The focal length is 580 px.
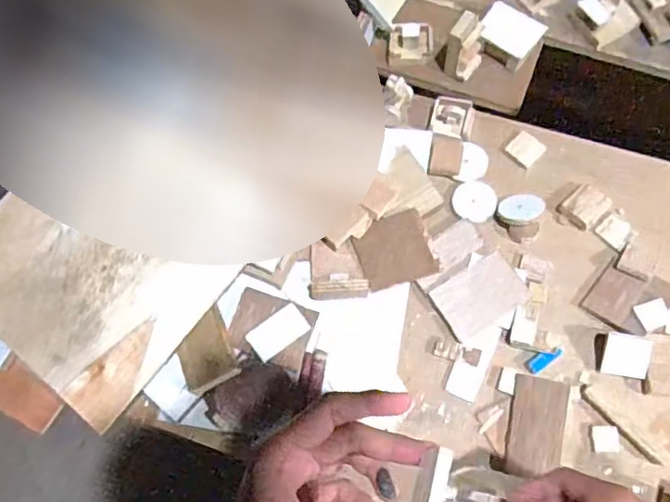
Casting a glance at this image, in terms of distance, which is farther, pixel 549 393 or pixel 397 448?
pixel 549 393

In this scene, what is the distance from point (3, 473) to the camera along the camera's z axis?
4.595 ft

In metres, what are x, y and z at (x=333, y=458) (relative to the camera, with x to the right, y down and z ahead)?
(-0.001, 0.124, 0.349)

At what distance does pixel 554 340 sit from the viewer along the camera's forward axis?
2.184 feet

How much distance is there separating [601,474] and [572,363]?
123mm

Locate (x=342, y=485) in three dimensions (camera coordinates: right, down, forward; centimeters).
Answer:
(0.5, 14.9, 37.1)

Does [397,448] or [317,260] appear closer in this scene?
[397,448]

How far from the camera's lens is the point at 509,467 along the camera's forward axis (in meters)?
0.62

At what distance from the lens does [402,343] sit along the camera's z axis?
690mm

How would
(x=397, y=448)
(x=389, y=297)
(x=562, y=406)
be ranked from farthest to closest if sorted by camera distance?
1. (x=389, y=297)
2. (x=562, y=406)
3. (x=397, y=448)

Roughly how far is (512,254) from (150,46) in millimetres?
499

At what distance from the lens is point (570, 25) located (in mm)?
788

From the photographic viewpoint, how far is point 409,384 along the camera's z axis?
673 millimetres

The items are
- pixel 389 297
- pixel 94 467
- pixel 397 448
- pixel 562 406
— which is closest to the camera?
pixel 397 448

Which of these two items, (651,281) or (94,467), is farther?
(94,467)

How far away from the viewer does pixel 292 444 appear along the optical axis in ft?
1.09

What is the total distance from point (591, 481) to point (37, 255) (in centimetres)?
64.1

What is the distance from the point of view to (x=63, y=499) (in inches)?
54.06

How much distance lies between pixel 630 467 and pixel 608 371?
104 millimetres

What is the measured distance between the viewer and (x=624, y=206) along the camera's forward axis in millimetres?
716

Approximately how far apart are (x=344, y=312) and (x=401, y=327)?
7.1cm

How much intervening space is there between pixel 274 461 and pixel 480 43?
0.63 m

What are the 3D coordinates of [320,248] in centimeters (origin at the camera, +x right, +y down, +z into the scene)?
(-1.7, -0.3, 71.9)
